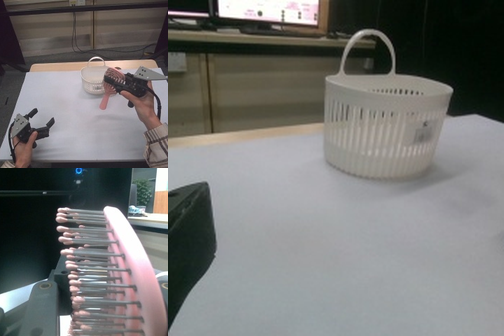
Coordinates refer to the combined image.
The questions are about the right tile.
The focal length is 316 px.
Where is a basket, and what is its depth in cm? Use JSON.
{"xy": [387, 126], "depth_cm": 33.1}
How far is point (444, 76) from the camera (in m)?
1.340
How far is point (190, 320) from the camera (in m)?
0.182
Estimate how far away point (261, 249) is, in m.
0.242
